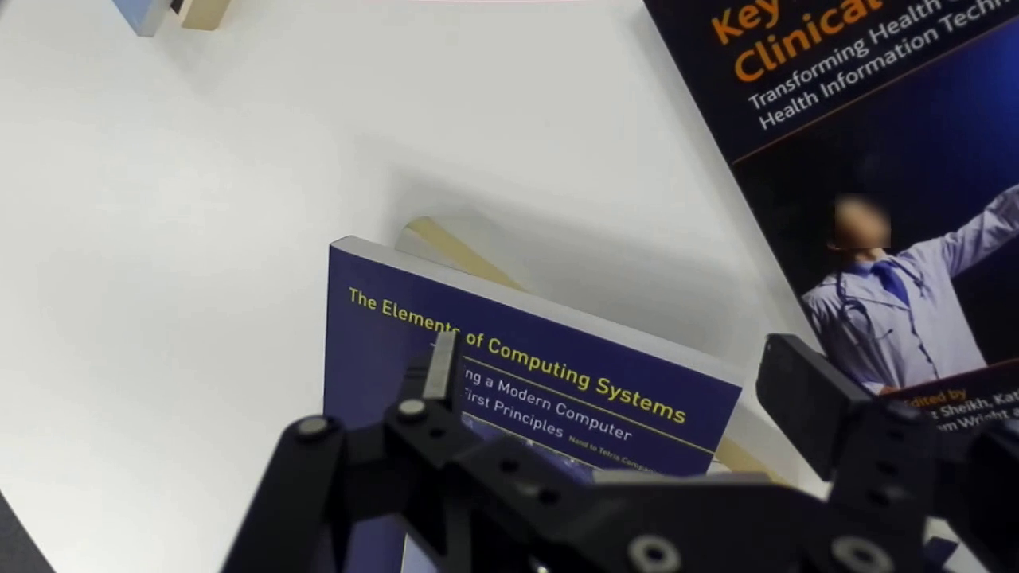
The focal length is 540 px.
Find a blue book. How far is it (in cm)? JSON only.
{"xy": [610, 396], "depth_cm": 24.1}
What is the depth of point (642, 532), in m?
0.074
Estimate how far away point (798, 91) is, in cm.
20.1
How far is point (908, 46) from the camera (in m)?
0.185
